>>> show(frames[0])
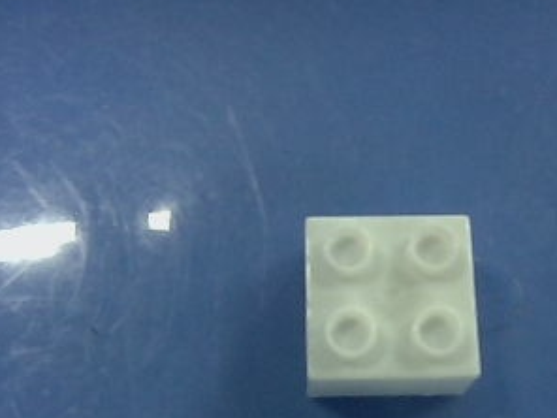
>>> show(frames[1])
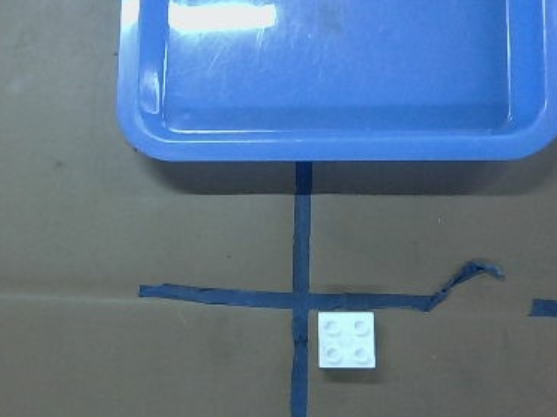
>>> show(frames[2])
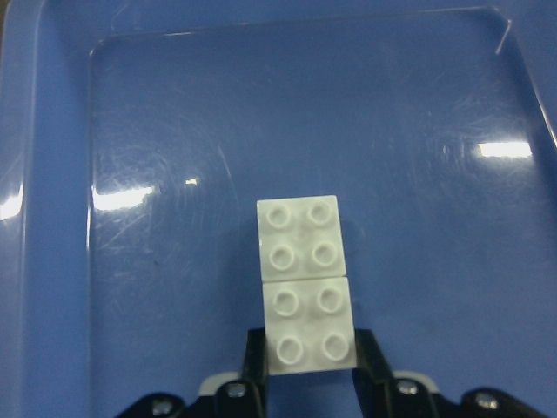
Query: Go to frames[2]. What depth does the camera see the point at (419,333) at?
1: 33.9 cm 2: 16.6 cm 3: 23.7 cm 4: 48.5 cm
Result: 2: 16.6 cm
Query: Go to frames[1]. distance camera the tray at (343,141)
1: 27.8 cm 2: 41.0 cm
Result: 2: 41.0 cm
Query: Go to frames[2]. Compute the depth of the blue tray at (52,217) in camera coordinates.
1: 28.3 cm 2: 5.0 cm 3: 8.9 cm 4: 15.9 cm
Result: 4: 15.9 cm
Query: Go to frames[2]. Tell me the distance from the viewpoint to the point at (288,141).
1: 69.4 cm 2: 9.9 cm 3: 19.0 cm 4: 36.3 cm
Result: 3: 19.0 cm
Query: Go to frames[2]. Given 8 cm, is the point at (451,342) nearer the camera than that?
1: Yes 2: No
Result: 2: No
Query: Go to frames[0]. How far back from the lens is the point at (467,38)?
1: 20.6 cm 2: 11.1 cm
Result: 1: 20.6 cm
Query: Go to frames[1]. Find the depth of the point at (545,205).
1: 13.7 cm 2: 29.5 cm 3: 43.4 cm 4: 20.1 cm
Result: 3: 43.4 cm
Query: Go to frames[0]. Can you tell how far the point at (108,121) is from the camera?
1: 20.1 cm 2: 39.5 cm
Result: 1: 20.1 cm
